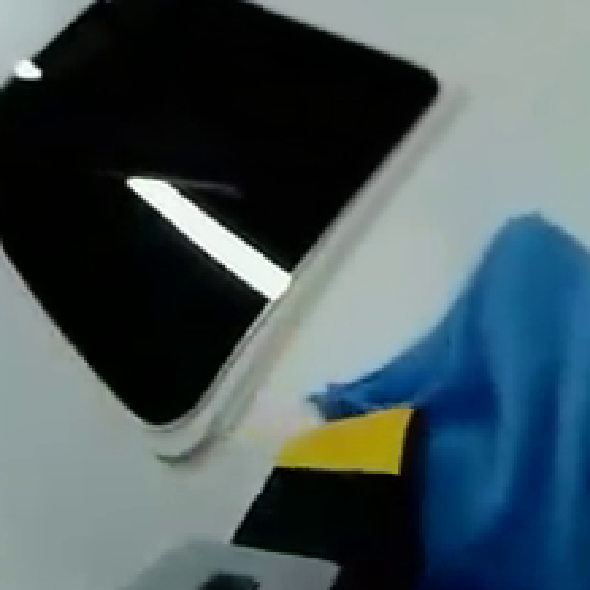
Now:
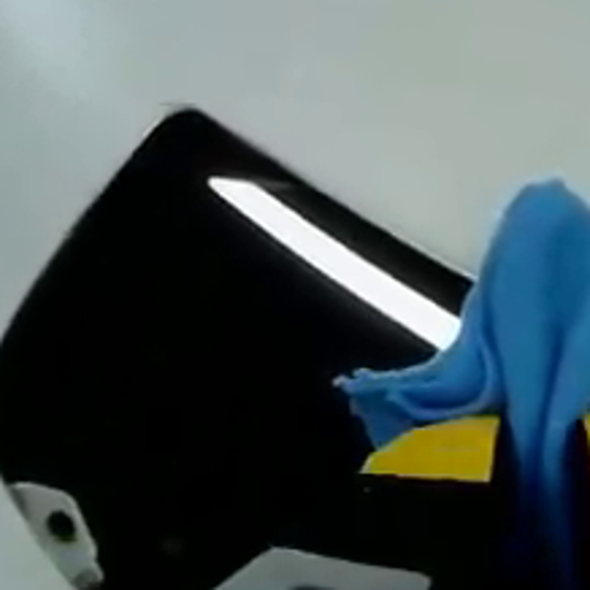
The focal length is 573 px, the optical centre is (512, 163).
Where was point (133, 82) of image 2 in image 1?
out of view
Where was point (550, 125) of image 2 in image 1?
out of view
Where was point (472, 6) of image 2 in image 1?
out of view
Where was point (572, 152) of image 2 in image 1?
out of view
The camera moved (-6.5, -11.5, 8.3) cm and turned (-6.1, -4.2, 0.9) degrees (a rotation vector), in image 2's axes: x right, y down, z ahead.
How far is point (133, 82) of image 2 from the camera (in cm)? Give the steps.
Same point in image 1: out of view, so can't triangulate
Depth ≈ 20.0 cm
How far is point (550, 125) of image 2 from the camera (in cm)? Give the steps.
Same point in image 1: out of view, so can't triangulate
Depth ≈ 17.4 cm
